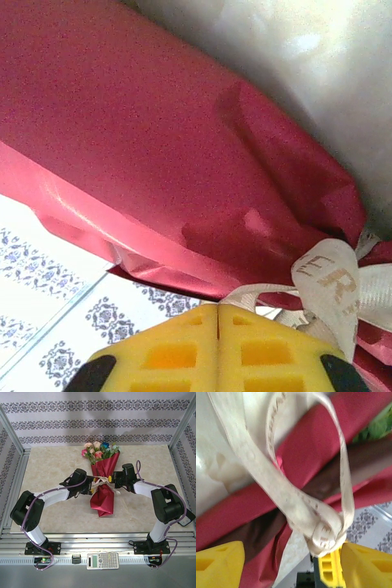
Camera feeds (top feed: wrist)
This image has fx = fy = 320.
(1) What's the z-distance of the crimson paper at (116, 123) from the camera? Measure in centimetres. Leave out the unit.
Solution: 9.2
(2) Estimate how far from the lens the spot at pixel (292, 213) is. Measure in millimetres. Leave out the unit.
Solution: 110
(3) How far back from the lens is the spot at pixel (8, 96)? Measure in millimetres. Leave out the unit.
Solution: 86
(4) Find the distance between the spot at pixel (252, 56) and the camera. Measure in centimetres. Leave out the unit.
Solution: 12.3
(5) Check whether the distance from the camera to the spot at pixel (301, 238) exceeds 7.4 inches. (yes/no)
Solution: No.
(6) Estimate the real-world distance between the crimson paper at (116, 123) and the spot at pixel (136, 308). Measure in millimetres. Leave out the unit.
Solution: 774
